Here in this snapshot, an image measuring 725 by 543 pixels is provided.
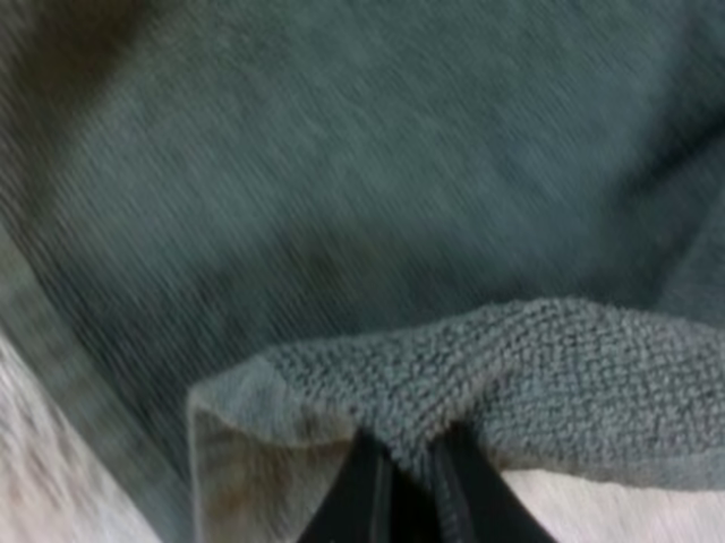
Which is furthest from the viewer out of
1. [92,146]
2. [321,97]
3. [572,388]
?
[321,97]

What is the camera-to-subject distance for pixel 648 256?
14.8 cm

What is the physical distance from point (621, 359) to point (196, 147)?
0.08 m

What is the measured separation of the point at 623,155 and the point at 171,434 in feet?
0.34

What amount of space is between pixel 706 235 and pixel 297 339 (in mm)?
93

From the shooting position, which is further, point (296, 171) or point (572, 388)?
point (296, 171)

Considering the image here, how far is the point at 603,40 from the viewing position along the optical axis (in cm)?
13.9

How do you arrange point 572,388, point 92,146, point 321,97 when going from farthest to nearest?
point 321,97 → point 92,146 → point 572,388

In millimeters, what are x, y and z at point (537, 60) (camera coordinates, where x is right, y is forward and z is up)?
(32, 136, 44)

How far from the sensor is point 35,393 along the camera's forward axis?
0.527 ft

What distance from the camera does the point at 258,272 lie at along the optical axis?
0.12 meters

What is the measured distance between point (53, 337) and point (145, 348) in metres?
0.01

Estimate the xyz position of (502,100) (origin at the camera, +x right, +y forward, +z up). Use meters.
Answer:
(0.025, 0.135, 0.036)

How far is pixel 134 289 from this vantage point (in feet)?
0.39

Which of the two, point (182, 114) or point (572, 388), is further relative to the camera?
point (182, 114)

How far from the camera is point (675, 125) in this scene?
14.5cm

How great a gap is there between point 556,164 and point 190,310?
77mm

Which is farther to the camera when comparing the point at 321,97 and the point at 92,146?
the point at 321,97

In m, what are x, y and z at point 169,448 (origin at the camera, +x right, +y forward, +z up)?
(-0.037, 0.123, -0.029)

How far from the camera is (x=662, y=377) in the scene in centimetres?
9.2

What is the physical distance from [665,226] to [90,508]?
0.15 m

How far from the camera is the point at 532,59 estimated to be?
13.6 centimetres

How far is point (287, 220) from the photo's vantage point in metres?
0.12
